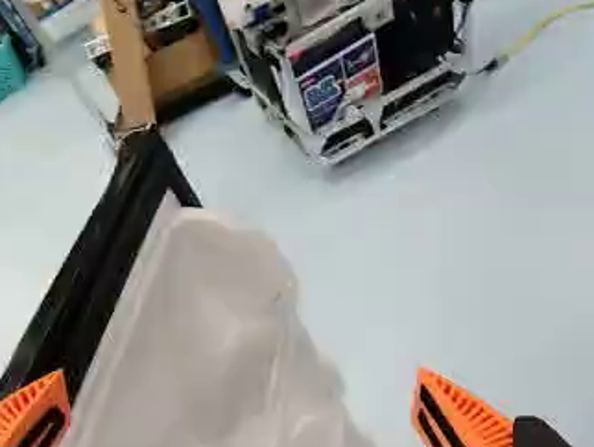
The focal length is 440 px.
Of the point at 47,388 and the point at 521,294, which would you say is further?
the point at 521,294

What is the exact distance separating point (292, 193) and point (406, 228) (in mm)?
419

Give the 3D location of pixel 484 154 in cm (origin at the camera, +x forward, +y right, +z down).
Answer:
(139.1, 52.8, -18.9)

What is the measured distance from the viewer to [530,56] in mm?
1656

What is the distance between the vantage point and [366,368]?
1.001 metres

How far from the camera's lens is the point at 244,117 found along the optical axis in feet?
6.504

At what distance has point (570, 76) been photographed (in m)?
1.519

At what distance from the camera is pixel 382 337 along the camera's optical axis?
105.2 cm

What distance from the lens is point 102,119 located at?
88.73 inches

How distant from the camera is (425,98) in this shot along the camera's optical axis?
1.497 metres

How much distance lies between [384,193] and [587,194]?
0.487m

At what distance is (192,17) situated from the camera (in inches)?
76.55

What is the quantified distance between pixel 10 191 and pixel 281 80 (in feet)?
5.818

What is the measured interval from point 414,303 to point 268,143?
3.085 ft

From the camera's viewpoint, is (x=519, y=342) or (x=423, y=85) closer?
(x=519, y=342)

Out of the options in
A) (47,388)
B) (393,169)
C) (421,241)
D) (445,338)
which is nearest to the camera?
(47,388)

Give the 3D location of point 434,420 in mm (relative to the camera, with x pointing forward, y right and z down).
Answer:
(161, 50, 72)

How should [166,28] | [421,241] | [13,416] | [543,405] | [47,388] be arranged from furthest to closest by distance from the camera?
1. [166,28]
2. [421,241]
3. [543,405]
4. [47,388]
5. [13,416]

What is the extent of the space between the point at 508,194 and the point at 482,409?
1214 mm

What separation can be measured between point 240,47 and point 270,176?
43.9 centimetres

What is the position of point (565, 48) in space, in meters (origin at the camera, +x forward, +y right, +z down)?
(1.629, 0.850, -0.547)

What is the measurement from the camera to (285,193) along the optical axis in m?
1.538

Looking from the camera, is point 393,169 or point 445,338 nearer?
point 445,338
